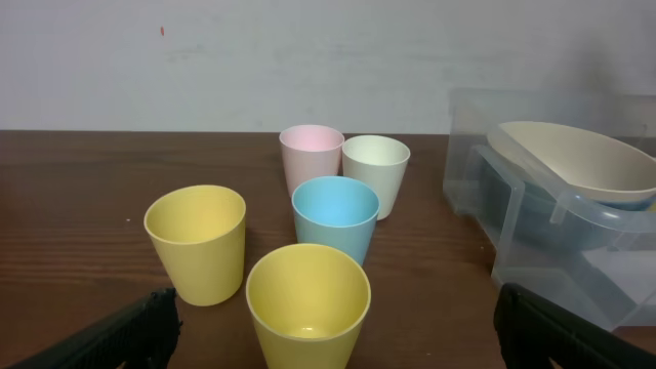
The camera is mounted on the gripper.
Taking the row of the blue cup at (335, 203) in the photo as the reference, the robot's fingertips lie below it.
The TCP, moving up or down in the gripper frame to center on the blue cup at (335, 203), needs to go 9 cm down.
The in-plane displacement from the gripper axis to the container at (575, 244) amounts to 18 cm right and 7 cm down.
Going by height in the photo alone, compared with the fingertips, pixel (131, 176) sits higher.
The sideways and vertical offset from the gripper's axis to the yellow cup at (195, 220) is 12 cm left and 8 cm down.
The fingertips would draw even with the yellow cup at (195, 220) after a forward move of 18 cm.
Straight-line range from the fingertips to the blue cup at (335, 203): 23 cm.
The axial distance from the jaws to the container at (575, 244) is 12 cm.
